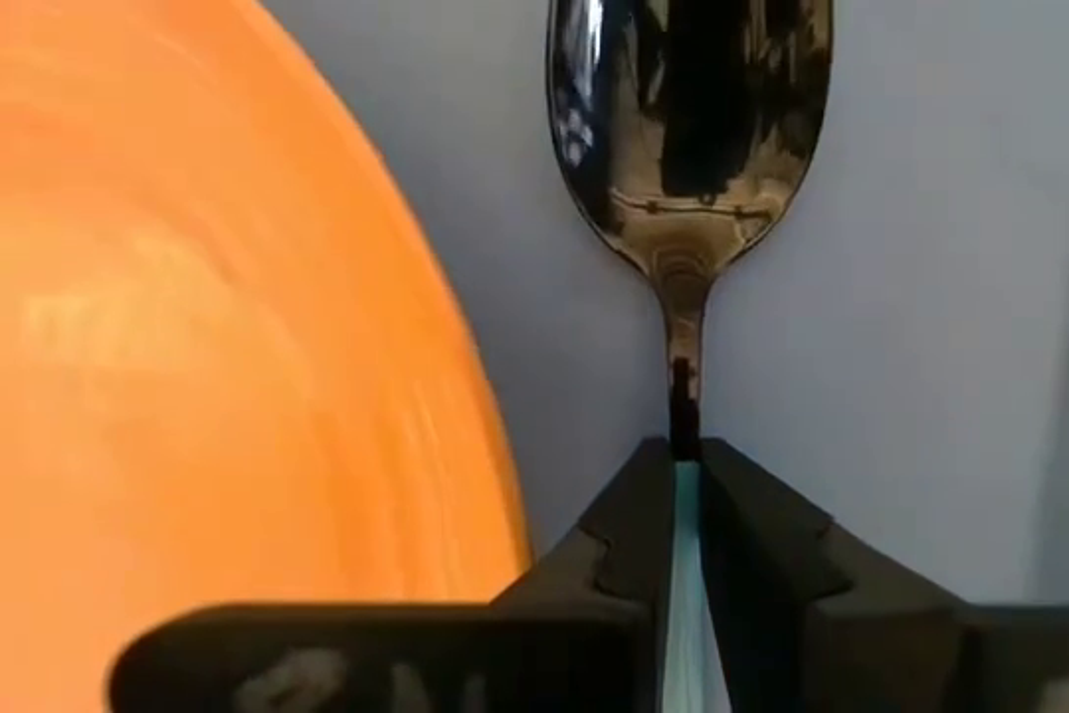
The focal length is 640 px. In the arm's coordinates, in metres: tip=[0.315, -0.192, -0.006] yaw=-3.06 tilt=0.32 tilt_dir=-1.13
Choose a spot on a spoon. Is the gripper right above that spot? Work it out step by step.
Spoon: at (685, 78)
Where the gripper would land: (692, 457)
Offset right in the picture ≈ -0.001 m
Offset up in the picture ≈ 0.062 m
Picture right, in the arm's axes = (cos(yaw), sin(yaw)) = (cos(-3.06), sin(-3.06)) = (-0.997, -0.082)
Picture up, in the arm's axes = (-sin(yaw), cos(yaw)) = (0.082, -0.997)
Move = offset right × picture right + offset up × picture up = -0.001 × (-0.997, -0.082) + 0.062 × (0.082, -0.997) = (0.006, -0.062) m
Target = tip + move = (0.315, -0.192) + (0.006, -0.062) = (0.321, -0.254) m
Distance to move = √(0.006² + (-0.062)²) = 0.062 m
Lined up (within 0.02 m)? 0.062 ≥ 0.02, so no
